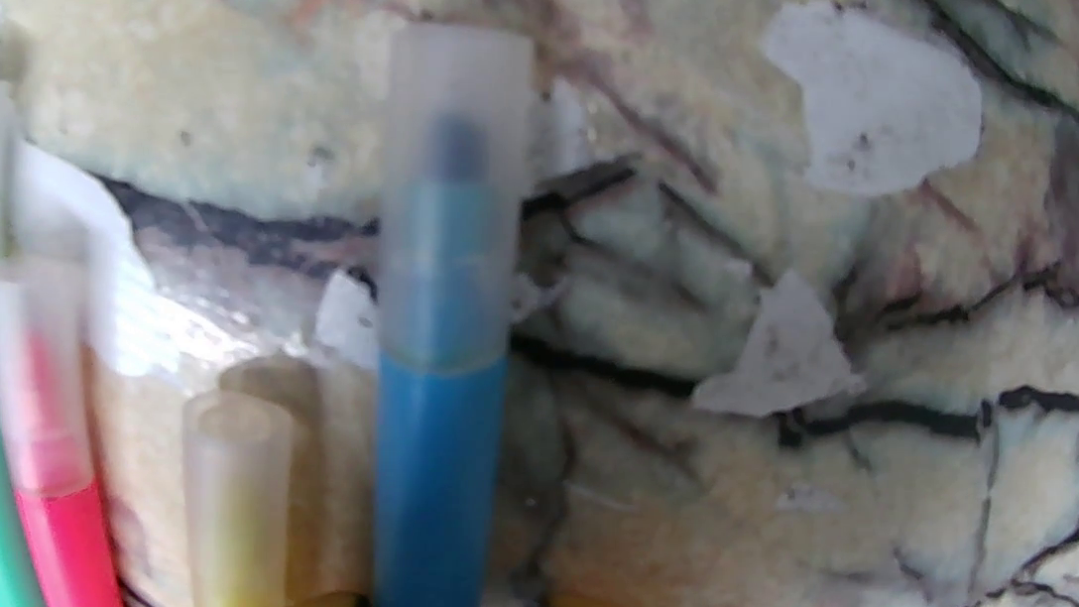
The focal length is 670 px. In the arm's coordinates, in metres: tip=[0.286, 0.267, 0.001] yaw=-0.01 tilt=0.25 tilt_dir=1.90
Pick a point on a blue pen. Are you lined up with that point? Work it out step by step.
Blue pen: pixel (459, 98)
Going straight down, the gripper lands at: (475, 571)
Gap right in the image ~ -0.002 m
Gap up in the image ~ 0.067 m
Image right, in the arm's axes = (cos(yaw), sin(yaw)) = (cos(-0.01), sin(-0.01)) = (1.000, -0.010)
Image up, in the arm's axes = (-sin(yaw), cos(yaw)) = (0.010, 1.000)
Move = gap right * image right + gap up * image up = -0.002 * (1.000, -0.010) + 0.067 * (0.010, 1.000) = (-0.001, 0.067) m
Goal = tip + move = (0.286, 0.267) + (-0.001, 0.067) = (0.285, 0.334) m
Distance to move = sqrt((-0.001)**2 + 0.067**2) = 0.067 m
Lined up (within 0.02 m)? 0.067 >= 0.02, so no
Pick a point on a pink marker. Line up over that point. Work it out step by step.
Pink marker: pixel (32, 296)
Going straight down, the gripper lands at: (475, 571)
Gap right in the image ~ -0.064 m
Gap up in the image ~ 0.042 m
Image right, in the arm's axes = (cos(yaw), sin(yaw)) = (cos(-0.01), sin(-0.01)) = (1.000, -0.010)
Image up, in the arm's axes = (-sin(yaw), cos(yaw)) = (0.010, 1.000)
Move = gap right * image right + gap up * image up = -0.064 * (1.000, -0.010) + 0.042 * (0.010, 1.000) = (-0.064, 0.043) m
Goal = tip + move = (0.286, 0.267) + (-0.064, 0.043) = (0.222, 0.310) m
Distance to move = sqrt((-0.064)**2 + 0.043**2) = 0.077 m
Lined up before moving (within 0.02 m)? 0.077 >= 0.02, so no
